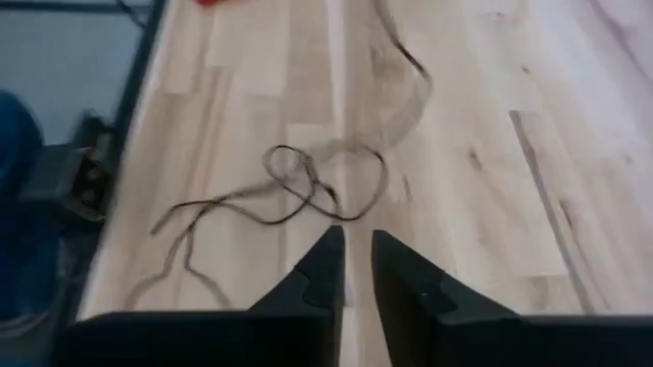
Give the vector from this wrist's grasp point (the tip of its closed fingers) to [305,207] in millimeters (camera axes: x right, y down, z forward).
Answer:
(-29, 0, 163)

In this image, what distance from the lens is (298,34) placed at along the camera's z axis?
36.5 centimetres

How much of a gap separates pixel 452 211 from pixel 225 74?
25.3 centimetres

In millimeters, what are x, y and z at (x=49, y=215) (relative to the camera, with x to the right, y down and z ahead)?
(-185, 20, 218)

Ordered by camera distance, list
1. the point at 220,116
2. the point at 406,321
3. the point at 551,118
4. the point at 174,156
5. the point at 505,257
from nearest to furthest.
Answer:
the point at 406,321, the point at 505,257, the point at 174,156, the point at 220,116, the point at 551,118

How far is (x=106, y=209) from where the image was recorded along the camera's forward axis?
0.820ft

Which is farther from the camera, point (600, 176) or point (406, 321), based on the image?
point (600, 176)

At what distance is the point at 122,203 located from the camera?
26.4 centimetres

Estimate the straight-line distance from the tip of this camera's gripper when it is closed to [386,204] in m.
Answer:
0.173

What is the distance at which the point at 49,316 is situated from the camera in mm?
225

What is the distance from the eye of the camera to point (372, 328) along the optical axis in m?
0.233

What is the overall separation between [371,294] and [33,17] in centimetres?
183.1

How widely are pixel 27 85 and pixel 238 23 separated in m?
1.311

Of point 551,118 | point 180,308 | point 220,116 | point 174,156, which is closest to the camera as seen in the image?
point 180,308

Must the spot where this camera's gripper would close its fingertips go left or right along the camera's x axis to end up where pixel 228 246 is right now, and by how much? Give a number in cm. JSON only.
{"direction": "left", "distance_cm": 8.7}

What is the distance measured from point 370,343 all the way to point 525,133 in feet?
0.814

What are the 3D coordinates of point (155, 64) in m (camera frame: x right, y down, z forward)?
(-0.175, -0.122, 0.333)

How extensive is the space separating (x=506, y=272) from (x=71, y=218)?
0.320 metres

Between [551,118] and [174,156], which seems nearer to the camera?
[174,156]

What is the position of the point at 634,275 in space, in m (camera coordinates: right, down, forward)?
(0.245, 0.073, 0.263)

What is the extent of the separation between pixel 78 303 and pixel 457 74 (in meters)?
0.393

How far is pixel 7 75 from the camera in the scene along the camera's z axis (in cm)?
121.1

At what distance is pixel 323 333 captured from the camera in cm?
4.0

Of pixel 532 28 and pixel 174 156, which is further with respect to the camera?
pixel 532 28

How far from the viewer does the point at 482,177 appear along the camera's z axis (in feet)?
0.970

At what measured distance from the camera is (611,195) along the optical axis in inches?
11.63

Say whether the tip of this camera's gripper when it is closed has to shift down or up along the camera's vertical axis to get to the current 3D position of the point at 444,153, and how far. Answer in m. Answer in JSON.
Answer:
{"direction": "up", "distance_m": 0.048}
